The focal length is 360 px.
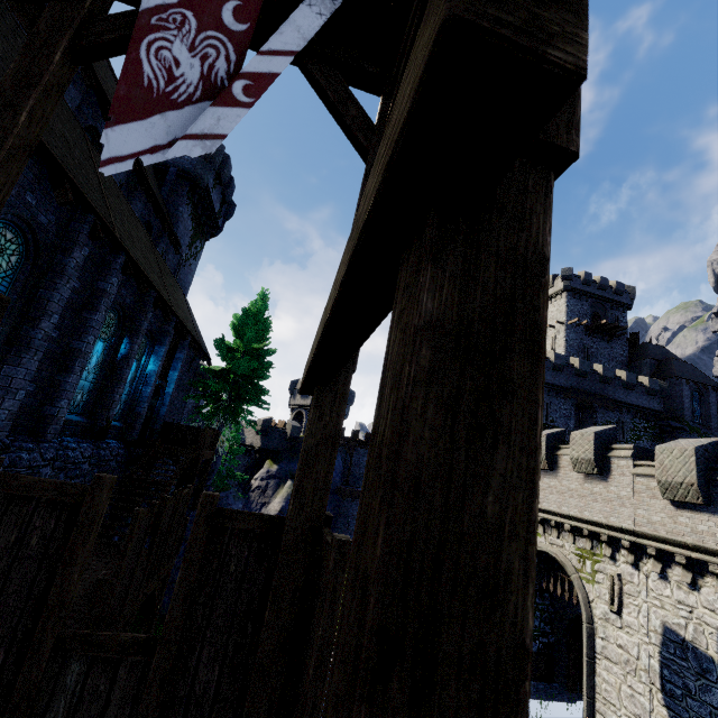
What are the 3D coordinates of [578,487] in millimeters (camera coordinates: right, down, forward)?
(10166, 5954, 16641)

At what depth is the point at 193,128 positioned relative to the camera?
348 cm

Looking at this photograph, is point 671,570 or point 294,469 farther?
point 294,469

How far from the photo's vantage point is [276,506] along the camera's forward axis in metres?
34.8

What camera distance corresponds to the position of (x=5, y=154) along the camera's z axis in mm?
3506

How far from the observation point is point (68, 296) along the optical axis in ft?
32.5

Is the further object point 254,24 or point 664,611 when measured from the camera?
point 664,611

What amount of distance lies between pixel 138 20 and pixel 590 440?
18938 mm

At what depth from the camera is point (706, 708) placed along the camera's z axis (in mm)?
10914

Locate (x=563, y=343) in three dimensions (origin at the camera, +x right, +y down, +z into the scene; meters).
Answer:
(26.66, -1.97, 46.75)

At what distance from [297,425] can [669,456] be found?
1321 inches

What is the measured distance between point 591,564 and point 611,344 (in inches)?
1638

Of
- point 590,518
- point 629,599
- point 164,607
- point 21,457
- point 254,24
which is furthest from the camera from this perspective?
point 164,607

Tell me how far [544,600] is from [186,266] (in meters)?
31.3

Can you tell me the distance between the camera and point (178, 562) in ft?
56.3

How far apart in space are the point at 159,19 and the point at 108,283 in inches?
367

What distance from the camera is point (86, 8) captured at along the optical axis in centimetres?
406

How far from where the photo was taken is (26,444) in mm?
9070

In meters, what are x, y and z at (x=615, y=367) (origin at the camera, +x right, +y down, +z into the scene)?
(33.76, 1.11, 47.28)

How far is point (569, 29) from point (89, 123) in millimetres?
18273

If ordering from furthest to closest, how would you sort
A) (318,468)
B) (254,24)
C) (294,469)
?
(294,469), (254,24), (318,468)

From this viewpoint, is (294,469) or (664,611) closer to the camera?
(664,611)

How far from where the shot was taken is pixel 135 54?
12.0 feet
